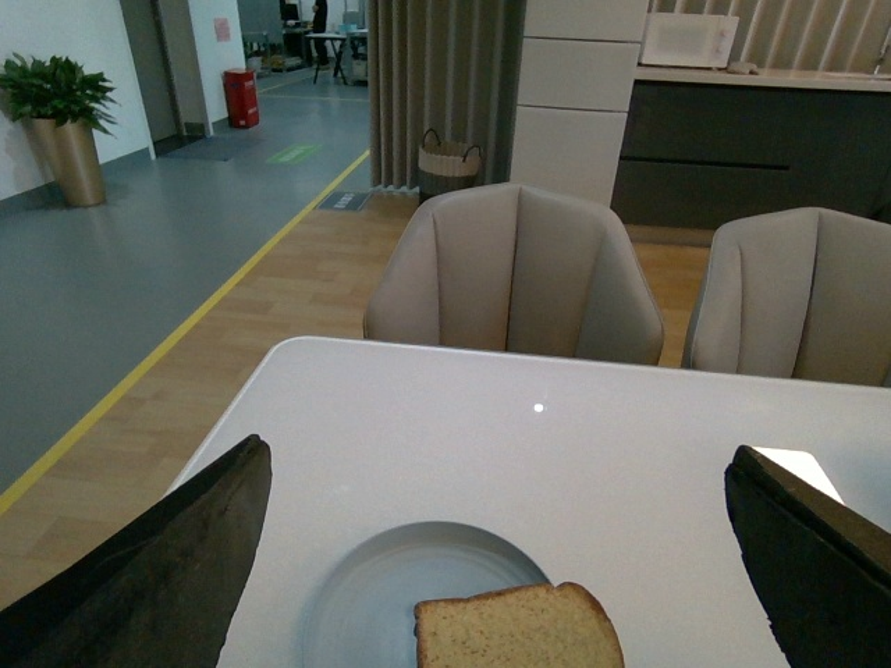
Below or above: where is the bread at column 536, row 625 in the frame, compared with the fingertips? Below.
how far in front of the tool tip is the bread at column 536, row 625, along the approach 6.7 in.
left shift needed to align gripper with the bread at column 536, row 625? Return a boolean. False
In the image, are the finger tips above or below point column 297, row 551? Above.
